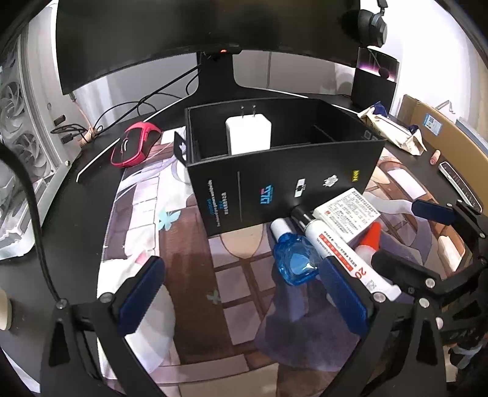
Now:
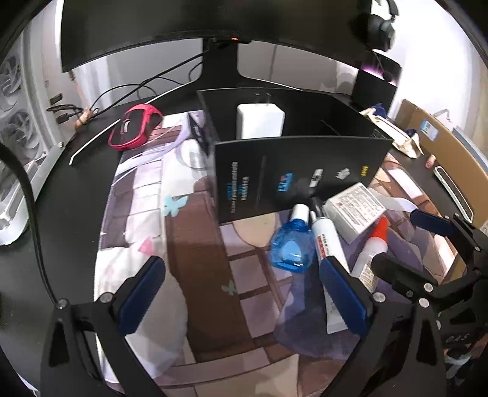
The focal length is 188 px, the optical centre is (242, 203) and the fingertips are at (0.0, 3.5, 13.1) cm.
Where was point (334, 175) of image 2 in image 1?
[321, 183]
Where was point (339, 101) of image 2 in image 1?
[330, 104]
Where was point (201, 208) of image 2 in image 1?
[191, 222]
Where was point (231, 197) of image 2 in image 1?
[213, 212]
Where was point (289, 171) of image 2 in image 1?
[269, 184]
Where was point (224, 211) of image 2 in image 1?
[210, 225]
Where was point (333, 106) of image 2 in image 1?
[320, 111]
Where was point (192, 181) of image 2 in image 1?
[185, 196]
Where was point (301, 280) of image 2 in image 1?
[284, 291]
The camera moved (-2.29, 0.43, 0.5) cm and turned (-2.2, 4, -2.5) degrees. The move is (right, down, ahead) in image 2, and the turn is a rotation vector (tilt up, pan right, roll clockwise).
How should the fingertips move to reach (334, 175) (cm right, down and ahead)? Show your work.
Match in image 1: (321, 183)
Lens distortion: too large to triangulate
Depth by eye: about 14.5 cm
Right of the camera: about 7.8 cm
Down from the camera: about -2.4 cm
Offset = (right, down, depth) - fingertips = (7.8, -2.4, 14.5) - (0.0, 3.5, 13.1) = (7.8, -5.9, 1.4) cm
Between the fingers? no
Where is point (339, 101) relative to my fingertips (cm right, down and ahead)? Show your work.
Match in image 1: (330, 104)
Lens distortion: too large to triangulate
Depth by eye: about 19.0 cm
Right of the camera: about 12.3 cm
Down from the camera: about -13.0 cm
Offset = (right, down, depth) - fingertips = (12.3, -13.0, 19.0) - (0.0, 3.5, 13.1) = (12.3, -16.5, 5.9) cm
Between the fingers? no
